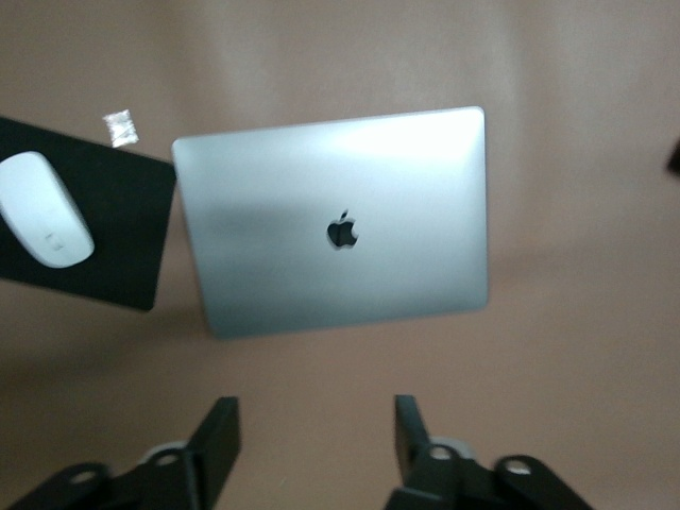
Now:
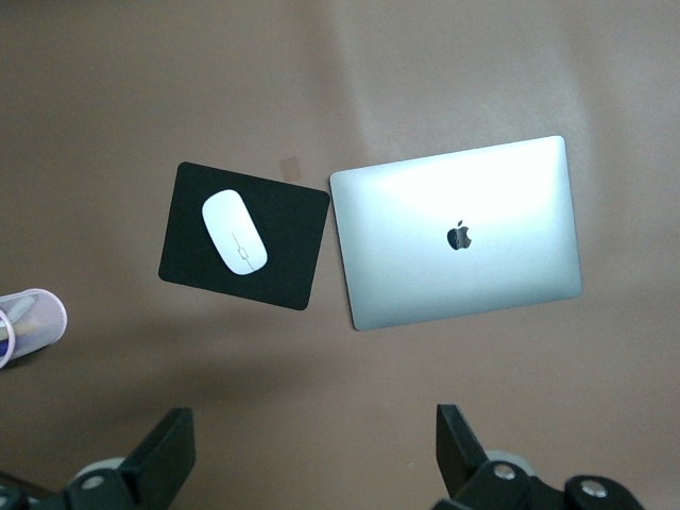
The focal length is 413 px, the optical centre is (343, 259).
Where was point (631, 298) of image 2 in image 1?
[542, 312]
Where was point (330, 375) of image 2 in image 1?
[184, 388]
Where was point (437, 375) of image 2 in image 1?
[312, 391]
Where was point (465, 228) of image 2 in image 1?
[350, 223]
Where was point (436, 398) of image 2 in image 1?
[310, 416]
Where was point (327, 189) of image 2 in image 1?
[172, 160]
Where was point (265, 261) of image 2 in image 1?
[90, 251]
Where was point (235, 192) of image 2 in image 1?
[41, 157]
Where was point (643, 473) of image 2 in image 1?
hidden
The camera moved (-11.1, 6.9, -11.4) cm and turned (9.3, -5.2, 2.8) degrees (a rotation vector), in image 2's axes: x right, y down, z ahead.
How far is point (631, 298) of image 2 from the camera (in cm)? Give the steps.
Same point in image 1: (542, 312)
Lens distortion: small
With the camera's turn undone = (542, 312) rotated by (-9.3, 5.2, -2.8) degrees = (603, 375)
Shift in y = 375 - 298 = 77 px
Pixels from centre = 375 - 259 = 116 px
Depth = (focal length * move down - pixels from centre * move ahead) / shift = (413 * 6.9 - 116 * (-11.4)) / 77 = (2849.7 - (-1322.4)) / 77 = 4172.1 / 77 = 54.2 cm
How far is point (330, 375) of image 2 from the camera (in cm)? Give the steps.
Same point in image 1: (184, 388)
Lens distortion: small
With the camera's turn undone = (184, 388) rotated by (-9.3, 5.2, -2.8) degrees = (225, 468)
Shift in x = 225 - 330 = -105 px
Pixels from centre = 225 - 343 = -118 px
Depth = (focal length * move right - pixels from centre * move ahead) / shift = (413 * (-11.1) - (-118) * (-11.4)) / (-105) = (-4584.3 - 1345.2) / (-105) = -5929.5 / (-105) = 56.5 cm
